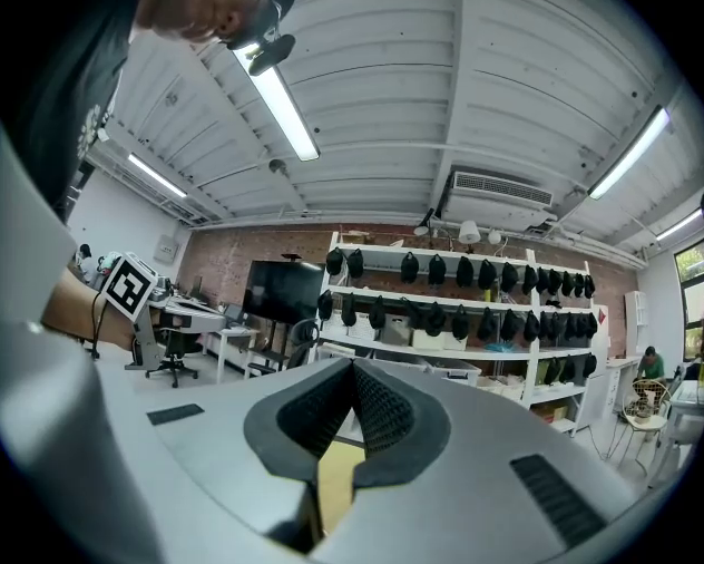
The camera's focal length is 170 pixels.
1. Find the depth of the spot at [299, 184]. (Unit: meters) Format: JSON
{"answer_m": 2.237}
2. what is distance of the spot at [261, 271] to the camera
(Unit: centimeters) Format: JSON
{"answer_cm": 204.3}
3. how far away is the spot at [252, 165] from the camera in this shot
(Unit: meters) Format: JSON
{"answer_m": 1.609}
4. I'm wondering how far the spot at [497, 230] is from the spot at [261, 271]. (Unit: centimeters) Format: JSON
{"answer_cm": 319.3}
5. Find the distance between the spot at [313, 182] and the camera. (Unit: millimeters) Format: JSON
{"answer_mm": 2163}
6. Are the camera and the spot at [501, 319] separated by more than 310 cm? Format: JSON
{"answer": false}
